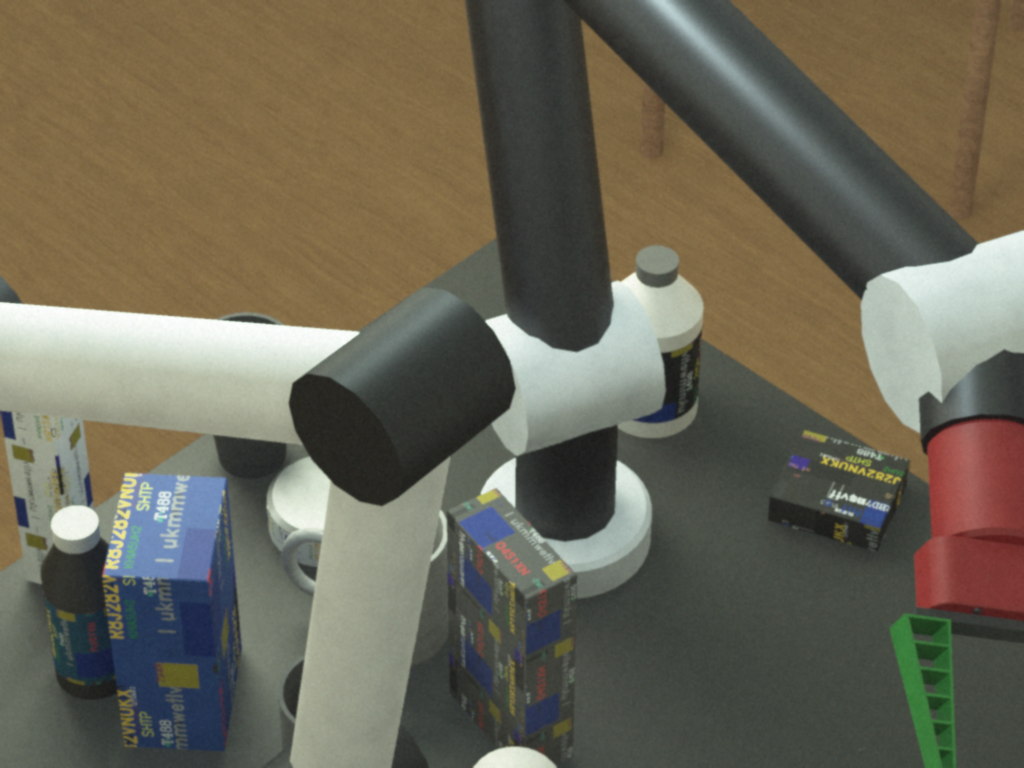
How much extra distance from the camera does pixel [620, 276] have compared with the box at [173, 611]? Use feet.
5 feet
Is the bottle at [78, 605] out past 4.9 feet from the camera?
yes
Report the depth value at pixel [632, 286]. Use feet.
7 feet
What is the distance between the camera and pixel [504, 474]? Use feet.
7 feet
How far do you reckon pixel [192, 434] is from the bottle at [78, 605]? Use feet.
5 feet
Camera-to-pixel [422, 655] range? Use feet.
7 feet
